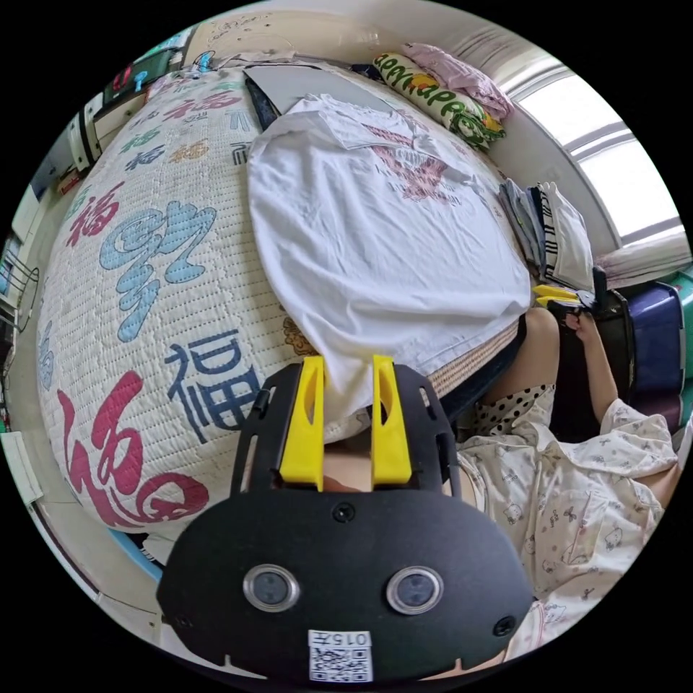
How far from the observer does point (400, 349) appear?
0.26 meters

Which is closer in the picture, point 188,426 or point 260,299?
point 188,426

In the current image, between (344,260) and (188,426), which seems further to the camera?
(344,260)

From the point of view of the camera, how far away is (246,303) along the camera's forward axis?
20.6 cm

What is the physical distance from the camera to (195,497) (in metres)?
0.16

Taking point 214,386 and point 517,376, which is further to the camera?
point 517,376

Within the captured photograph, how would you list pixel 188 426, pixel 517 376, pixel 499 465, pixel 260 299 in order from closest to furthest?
1. pixel 188 426
2. pixel 260 299
3. pixel 499 465
4. pixel 517 376

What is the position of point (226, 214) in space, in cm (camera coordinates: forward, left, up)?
(20.8, 16.9, 18.8)

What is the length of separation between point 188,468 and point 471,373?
44.0 centimetres

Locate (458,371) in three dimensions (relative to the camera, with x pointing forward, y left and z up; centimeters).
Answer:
(31.6, -18.5, -3.2)

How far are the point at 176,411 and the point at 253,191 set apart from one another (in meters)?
0.30

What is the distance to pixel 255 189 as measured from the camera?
0.708ft

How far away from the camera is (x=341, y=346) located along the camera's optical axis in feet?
0.75

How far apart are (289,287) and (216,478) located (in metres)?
0.23

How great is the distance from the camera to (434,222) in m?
0.33

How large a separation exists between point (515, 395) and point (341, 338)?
61.5 centimetres

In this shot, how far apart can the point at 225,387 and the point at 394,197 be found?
0.40 meters

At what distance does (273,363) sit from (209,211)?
0.777ft

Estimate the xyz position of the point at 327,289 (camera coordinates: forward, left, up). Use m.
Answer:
(0.232, 0.027, 0.074)

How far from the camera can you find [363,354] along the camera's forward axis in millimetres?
240

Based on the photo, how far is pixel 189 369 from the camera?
16.8 cm

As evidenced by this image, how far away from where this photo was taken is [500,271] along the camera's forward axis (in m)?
0.41

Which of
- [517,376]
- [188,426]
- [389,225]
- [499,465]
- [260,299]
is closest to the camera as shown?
[188,426]
